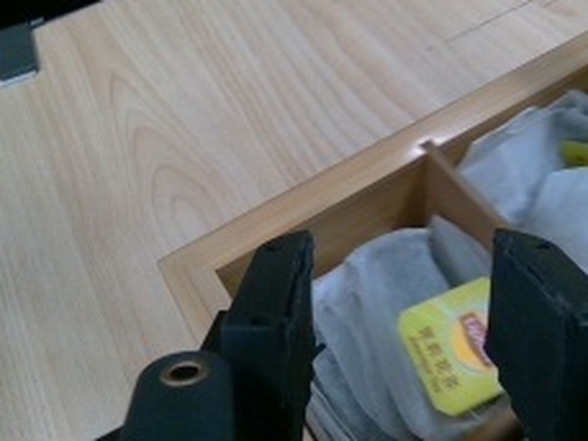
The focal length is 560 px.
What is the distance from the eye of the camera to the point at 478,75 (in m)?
0.269

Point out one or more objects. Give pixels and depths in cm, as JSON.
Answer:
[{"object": "metal bracket", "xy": [16, 49], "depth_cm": 33.5}, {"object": "box", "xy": [445, 347], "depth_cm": 13.4}]

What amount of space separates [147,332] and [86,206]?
0.074m

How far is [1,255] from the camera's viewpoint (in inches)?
10.09

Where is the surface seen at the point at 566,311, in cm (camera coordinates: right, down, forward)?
(3.5, 1.2, 6.7)

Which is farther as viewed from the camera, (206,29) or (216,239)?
(206,29)

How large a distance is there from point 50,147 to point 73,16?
10.3 centimetres

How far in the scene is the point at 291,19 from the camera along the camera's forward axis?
1.037 feet

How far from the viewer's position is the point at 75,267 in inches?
9.67

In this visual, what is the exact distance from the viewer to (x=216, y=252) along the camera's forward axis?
0.483 ft

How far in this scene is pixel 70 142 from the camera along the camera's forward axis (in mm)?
288

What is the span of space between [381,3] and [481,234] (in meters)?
0.206

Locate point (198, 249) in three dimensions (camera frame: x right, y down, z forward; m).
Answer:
(-0.024, 0.008, 0.148)

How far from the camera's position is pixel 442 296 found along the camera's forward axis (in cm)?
14.0

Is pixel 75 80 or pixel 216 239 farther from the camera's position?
pixel 75 80

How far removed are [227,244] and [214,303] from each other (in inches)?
0.66

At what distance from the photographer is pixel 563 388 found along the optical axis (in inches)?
2.63

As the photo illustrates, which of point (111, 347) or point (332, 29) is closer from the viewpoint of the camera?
point (111, 347)
